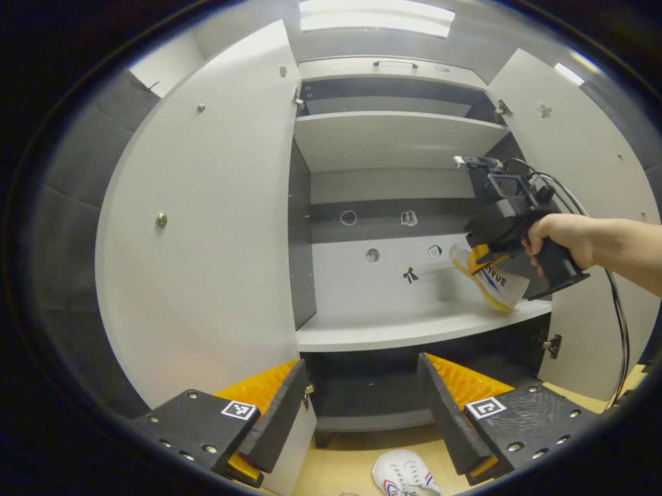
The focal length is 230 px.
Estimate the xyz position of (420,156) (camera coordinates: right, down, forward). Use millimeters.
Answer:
(223, -270, 488)

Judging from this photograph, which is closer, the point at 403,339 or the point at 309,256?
the point at 403,339

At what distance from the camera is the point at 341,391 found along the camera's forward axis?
1.363 ft

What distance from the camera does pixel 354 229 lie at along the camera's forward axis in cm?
58.6

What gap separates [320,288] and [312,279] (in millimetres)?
39

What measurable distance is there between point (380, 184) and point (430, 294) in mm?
377

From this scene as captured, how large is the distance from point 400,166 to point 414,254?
0.929ft

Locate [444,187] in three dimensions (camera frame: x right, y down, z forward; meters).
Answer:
(0.336, -0.210, 0.577)

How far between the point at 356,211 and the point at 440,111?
1.374 ft

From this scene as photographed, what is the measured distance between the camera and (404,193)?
23.04 inches

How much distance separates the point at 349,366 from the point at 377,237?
406mm

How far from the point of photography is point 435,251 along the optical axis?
1.821 ft

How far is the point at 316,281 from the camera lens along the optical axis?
0.58 meters

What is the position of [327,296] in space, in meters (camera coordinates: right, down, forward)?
(-0.010, 0.145, 0.568)

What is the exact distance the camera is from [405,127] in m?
0.37

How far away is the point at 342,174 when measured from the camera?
61.0 cm

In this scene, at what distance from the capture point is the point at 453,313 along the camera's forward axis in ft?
1.36

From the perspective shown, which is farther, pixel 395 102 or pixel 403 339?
pixel 395 102

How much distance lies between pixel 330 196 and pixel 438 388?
0.58 meters

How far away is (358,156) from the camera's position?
1.670ft

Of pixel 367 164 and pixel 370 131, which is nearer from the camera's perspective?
pixel 370 131
